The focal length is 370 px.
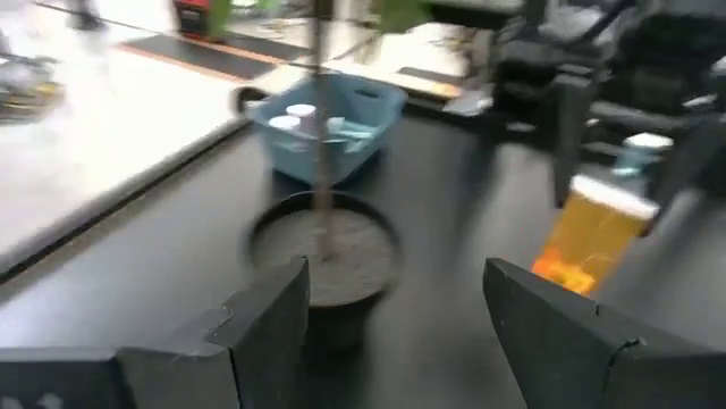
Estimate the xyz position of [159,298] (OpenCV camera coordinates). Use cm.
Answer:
(-19.4, 8.5, 34.2)

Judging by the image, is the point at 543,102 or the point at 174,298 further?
the point at 174,298

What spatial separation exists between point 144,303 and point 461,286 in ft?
0.998

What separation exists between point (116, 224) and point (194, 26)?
3.419 m

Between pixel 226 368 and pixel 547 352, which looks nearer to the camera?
pixel 226 368

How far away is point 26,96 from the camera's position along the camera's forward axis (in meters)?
2.161

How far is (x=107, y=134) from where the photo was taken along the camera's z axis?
1980mm

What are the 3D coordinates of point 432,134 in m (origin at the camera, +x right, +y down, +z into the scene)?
(0.112, -0.123, 0.619)

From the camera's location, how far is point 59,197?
1576mm

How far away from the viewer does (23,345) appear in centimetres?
29.8

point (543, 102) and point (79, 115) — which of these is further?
point (79, 115)

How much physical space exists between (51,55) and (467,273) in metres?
3.557

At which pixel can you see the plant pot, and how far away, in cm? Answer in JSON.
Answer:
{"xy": [326, 245], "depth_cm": 27.6}

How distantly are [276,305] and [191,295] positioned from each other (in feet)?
1.032

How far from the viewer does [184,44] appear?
3.115 metres

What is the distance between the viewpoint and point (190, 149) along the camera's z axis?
1.682 ft

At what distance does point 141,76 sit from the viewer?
2.573 meters

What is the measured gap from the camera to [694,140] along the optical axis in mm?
210
